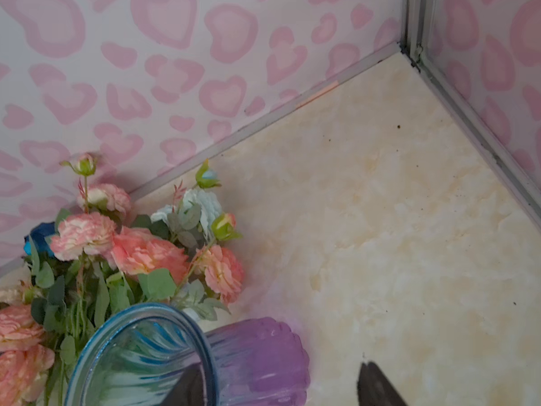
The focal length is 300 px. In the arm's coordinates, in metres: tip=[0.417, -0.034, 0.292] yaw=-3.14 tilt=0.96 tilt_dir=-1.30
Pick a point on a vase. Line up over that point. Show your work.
Vase: pixel (124, 393)
Spot straight below the gripper: (366, 368)
Gap right in the picture ≈ -0.132 m
Gap up in the picture ≈ -0.012 m
Picture right, in the arm's axes = (cos(yaw), sin(yaw)) = (cos(-3.14), sin(-3.14)) = (-1.000, -0.002)
Picture up, in the arm's axes = (-sin(yaw), cos(yaw)) = (0.002, -1.000)
Move = gap right × picture right + gap up × picture up = -0.132 × (-1.000, -0.002) + (-0.012) × (0.002, -1.000) = (0.132, 0.012) m
Target = tip + move = (0.417, -0.034) + (0.132, 0.012) = (0.549, -0.022) m
Length of the move = √(0.132² + 0.012²) = 0.133 m
Lined up to begin with (within 0.02 m)? 0.133 ≥ 0.02, so no
